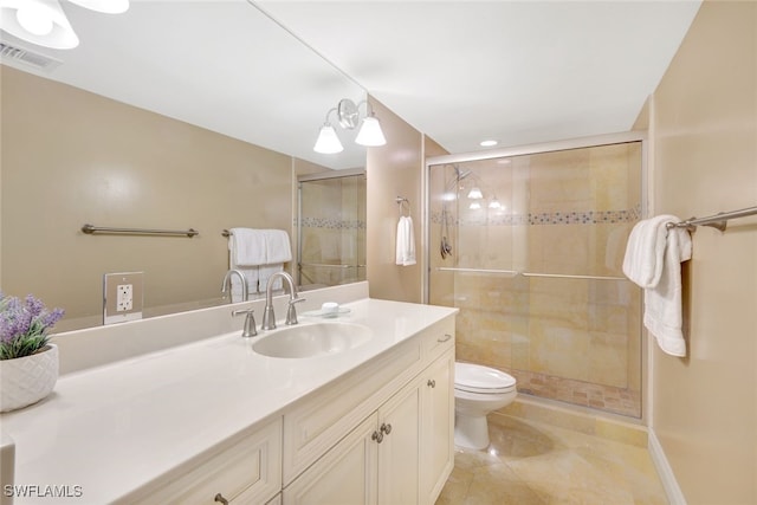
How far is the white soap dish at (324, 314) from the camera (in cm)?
148.3
